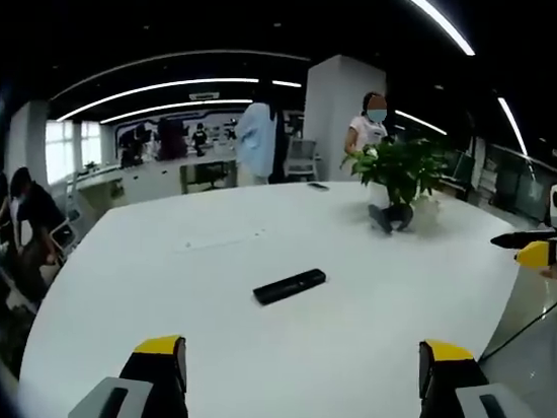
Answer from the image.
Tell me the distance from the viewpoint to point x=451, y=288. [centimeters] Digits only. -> 34.7
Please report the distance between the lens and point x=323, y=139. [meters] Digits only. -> 3.036
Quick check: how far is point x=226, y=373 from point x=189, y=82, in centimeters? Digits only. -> 433.1
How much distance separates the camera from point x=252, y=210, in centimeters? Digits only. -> 79.9
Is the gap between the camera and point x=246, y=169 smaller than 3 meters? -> yes
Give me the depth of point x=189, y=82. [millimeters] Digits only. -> 3271
